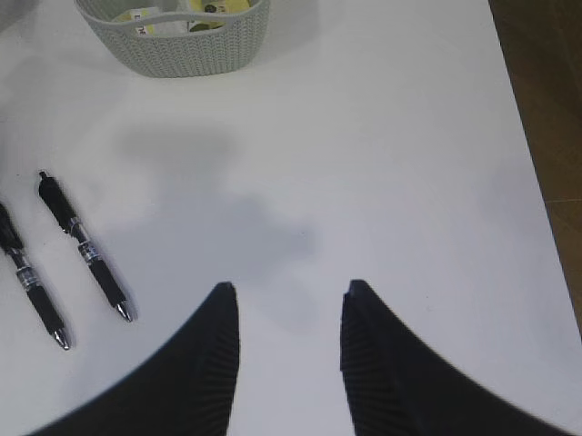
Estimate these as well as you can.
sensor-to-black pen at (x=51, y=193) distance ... 37 cm.
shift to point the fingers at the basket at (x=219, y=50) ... Left by 5 cm / up by 3 cm.
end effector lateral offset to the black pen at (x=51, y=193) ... Left by 19 cm.
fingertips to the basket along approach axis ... 29 cm.
